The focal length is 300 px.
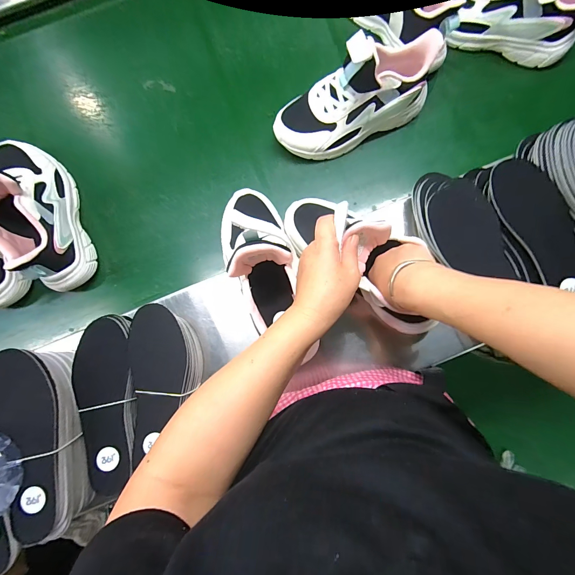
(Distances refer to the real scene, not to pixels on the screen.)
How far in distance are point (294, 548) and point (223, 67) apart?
627 mm

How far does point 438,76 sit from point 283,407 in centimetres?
58.4

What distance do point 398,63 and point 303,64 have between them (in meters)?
0.163

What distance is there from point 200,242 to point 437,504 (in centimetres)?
43.5

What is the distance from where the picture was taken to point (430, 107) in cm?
50.4

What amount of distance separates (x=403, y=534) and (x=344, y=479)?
0.043 m

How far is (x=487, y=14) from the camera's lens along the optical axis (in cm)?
46.6

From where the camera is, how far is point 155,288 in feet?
1.566

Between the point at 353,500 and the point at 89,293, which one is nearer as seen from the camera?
the point at 353,500

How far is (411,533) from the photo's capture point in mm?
146

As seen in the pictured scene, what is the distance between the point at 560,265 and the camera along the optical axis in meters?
0.384

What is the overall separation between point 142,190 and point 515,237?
1.797ft

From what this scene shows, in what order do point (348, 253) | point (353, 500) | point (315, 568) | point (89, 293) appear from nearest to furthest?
point (315, 568) < point (353, 500) < point (348, 253) < point (89, 293)

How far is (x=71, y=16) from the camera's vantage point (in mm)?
532

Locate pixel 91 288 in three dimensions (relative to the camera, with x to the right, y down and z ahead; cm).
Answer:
(-30.8, 0.1, 47.8)

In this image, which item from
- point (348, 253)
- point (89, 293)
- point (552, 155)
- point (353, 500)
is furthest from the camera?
point (89, 293)

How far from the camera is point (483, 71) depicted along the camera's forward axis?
51.4 centimetres

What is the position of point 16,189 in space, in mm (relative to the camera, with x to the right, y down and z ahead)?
(-352, -127, 394)

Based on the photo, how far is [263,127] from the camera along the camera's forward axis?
497 millimetres

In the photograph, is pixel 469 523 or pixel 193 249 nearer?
pixel 469 523

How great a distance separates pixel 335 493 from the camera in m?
0.172

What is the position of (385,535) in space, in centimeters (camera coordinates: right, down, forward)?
(4.7, 12.0, 14.7)
